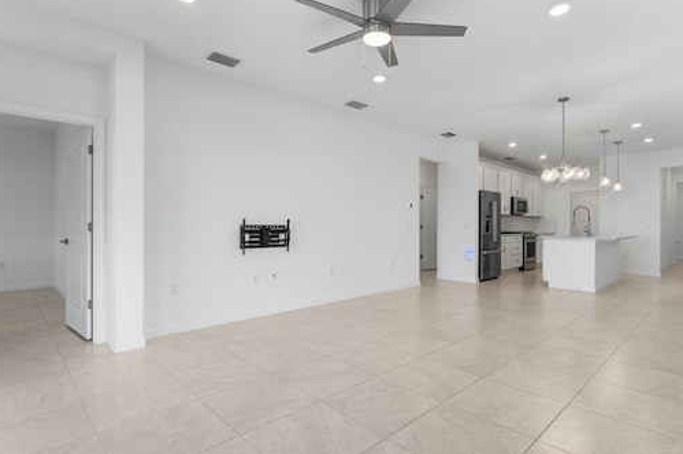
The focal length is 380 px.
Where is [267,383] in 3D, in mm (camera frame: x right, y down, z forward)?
(-544, 1157, 2797)

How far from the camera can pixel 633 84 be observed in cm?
450

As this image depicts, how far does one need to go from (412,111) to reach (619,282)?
222 inches

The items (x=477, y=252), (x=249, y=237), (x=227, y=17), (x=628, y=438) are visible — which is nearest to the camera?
(x=628, y=438)

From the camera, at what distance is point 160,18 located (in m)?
3.19

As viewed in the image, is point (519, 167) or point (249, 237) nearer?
point (249, 237)

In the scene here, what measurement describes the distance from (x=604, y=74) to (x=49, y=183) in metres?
8.66

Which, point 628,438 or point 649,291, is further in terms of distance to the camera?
point 649,291

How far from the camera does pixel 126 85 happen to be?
3.52m

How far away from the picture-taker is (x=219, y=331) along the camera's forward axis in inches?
162

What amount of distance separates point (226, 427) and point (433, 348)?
2.04 meters

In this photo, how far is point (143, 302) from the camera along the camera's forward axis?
3.65 metres

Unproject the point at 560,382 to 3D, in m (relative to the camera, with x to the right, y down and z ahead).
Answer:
(1.61, 1.14, 2.77)

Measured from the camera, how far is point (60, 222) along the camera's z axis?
236 inches

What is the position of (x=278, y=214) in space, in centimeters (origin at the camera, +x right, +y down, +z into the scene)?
(-82, -17, 499)

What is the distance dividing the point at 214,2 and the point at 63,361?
10.6ft

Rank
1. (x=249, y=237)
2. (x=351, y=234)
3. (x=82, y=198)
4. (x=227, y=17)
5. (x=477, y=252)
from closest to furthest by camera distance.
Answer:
(x=227, y=17), (x=82, y=198), (x=249, y=237), (x=351, y=234), (x=477, y=252)

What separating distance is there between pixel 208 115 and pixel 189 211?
3.68 ft

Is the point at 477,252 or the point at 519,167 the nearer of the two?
the point at 477,252

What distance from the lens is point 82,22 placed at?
3249 mm

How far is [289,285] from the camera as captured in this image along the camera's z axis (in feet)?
16.8

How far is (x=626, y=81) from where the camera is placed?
4409mm

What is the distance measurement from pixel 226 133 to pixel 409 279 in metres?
4.18
